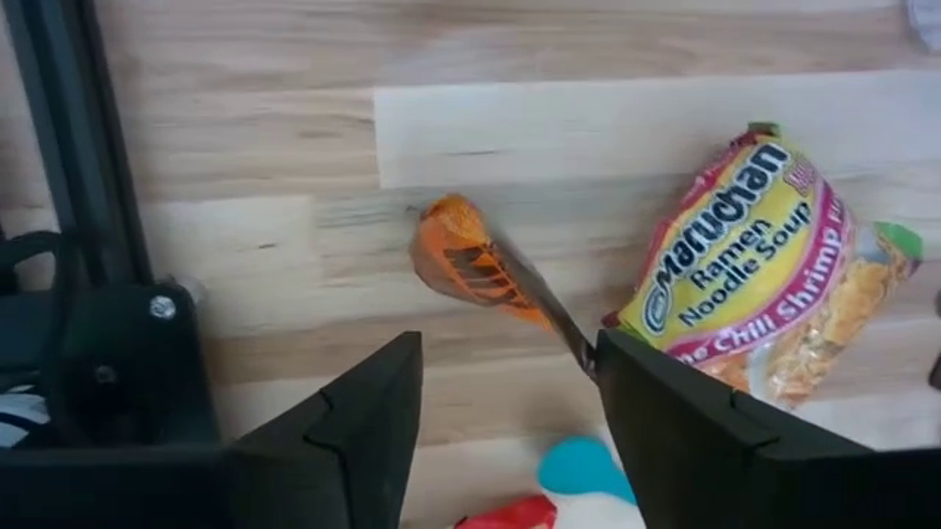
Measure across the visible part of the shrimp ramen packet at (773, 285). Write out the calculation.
True span: about 9.7 cm
Opposite edges: (678, 212), (848, 343)
Apparent span = sqrt((848 - 678)^2 + (343 - 212)^2) = 215 px
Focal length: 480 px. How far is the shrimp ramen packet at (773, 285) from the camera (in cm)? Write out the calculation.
Depth = focal length * true span / apparent span = 480 * 9.7 / 215 = 21.7 cm
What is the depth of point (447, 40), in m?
0.20
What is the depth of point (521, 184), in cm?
22.3
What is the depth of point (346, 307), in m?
0.23
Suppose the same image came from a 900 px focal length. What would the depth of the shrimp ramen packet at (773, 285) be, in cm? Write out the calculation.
Depth = focal length * true span / apparent span = 900 * 9.7 / 215 = 40.6 cm
